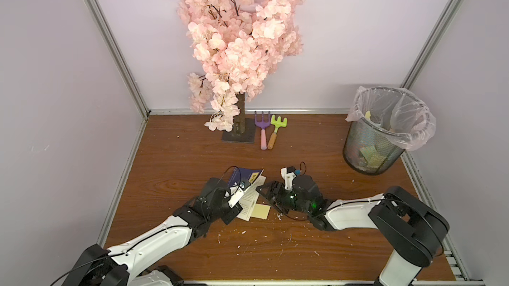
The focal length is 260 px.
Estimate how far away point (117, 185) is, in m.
1.053
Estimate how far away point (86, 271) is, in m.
0.431
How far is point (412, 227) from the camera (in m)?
0.492
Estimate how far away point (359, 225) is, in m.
0.591
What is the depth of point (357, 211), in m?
0.576
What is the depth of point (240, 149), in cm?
110.8
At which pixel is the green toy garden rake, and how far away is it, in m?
(277, 124), 1.187 m
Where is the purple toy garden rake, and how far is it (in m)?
(262, 124), 1.185 m
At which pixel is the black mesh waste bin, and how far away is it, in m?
(367, 149), 0.941 m
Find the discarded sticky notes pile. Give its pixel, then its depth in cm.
(374, 159), 91.7 cm
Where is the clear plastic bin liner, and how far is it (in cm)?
(399, 115), 94.9 cm
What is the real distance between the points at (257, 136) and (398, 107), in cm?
55.9
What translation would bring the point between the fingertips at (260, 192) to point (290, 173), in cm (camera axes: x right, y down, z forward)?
9.8, -7.0, -2.9
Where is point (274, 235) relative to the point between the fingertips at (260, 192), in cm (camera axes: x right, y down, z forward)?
4.5, 14.2, -2.2
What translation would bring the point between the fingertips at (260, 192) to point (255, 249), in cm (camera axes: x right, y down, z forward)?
-1.8, 17.4, -5.1
